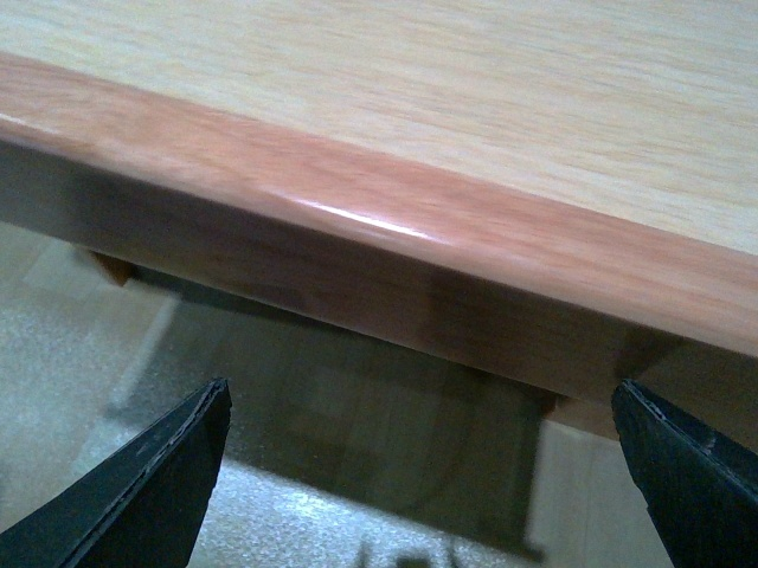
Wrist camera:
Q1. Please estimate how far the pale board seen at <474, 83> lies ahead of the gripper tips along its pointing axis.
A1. The pale board seen at <474, 83> is 6.5 centimetres ahead.

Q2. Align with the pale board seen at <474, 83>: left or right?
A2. Going by the photo, right.

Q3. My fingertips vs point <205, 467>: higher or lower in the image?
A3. In the image, the fingertips appear higher than point <205, 467>.

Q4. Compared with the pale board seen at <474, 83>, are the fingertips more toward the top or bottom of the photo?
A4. The fingertips are nearer the bottom of the photo than the pale board seen at <474, 83>.

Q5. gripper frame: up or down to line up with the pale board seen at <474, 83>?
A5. To aim directly at the pale board seen at <474, 83>, the end effector must shift, in its own frame, up.

